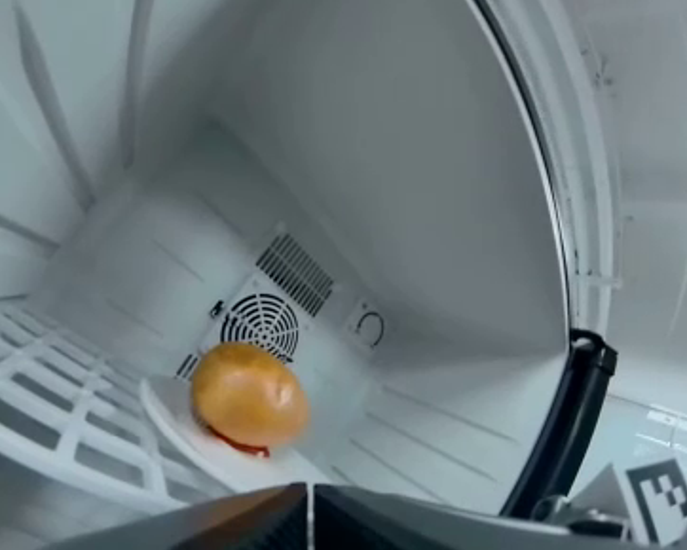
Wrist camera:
[request] How much more distant from the viewpoint is the round fan grille located at column 264, row 323 than the round golden bun located at column 247, row 395? (Unit: centimetres)
[reply] 12.5 centimeters
[request] What's the depth of the surface at column 329, row 433 in this frame? (Unit: centimetres)
[reply] 31.4 centimeters
[request] Okay, how far behind the surface at column 488, row 169 does the surface at column 446, row 268 sit? (Unit: centimetres)
[reply] 9.0 centimeters
[request] Depth to the surface at column 380, row 315, please. (Unit: centimetres)
[reply] 36.7 centimeters
[request] State how much farther from the camera the surface at column 376, row 357 is than the surface at column 314, row 139. (Unit: centimetres)
[reply] 14.0 centimeters
